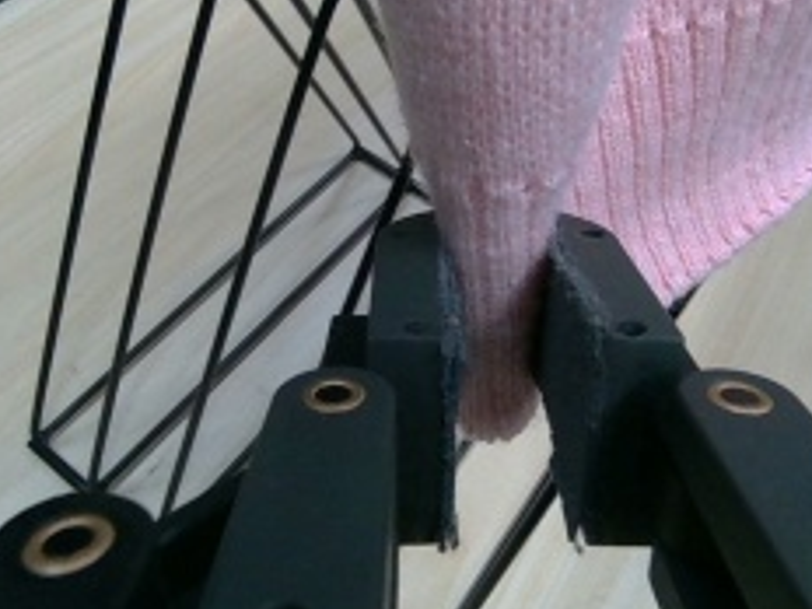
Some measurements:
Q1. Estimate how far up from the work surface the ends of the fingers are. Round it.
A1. 7 in.

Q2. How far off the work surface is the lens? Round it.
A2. 11 in.

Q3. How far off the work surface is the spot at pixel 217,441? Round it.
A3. 0 in.

